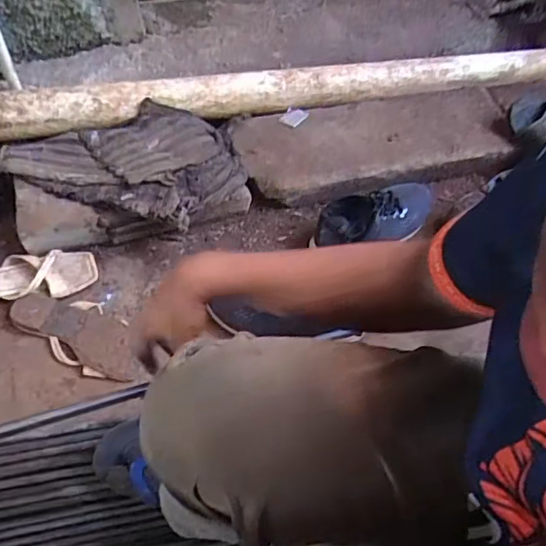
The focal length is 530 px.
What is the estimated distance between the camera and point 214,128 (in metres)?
1.051

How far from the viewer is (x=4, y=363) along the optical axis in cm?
85.9

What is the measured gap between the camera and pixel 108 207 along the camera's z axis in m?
0.934

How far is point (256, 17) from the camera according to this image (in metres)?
1.164

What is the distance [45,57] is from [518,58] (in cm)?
103.1

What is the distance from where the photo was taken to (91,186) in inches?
37.61

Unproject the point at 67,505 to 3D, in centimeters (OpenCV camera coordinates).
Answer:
(-28.3, 32.1, 72.5)

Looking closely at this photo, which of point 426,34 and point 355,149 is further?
point 426,34

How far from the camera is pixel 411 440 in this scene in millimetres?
364

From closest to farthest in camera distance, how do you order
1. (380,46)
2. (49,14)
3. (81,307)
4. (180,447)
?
(180,447) < (81,307) < (49,14) < (380,46)

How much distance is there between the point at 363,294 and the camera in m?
0.478

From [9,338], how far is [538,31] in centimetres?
136.8

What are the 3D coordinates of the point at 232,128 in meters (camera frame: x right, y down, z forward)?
(-0.081, -0.292, 1.058)

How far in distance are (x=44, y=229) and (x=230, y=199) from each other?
33.4cm

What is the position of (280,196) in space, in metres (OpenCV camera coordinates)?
(0.014, -0.150, 1.026)

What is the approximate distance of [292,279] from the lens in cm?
48.2

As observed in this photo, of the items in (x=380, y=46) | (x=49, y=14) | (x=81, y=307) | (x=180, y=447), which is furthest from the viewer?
(x=380, y=46)

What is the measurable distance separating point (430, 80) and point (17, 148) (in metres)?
0.861

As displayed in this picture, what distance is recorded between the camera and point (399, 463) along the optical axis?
36.1 centimetres

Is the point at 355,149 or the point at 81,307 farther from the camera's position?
the point at 355,149

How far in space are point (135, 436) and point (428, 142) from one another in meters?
0.776

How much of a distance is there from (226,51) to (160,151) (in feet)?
0.988
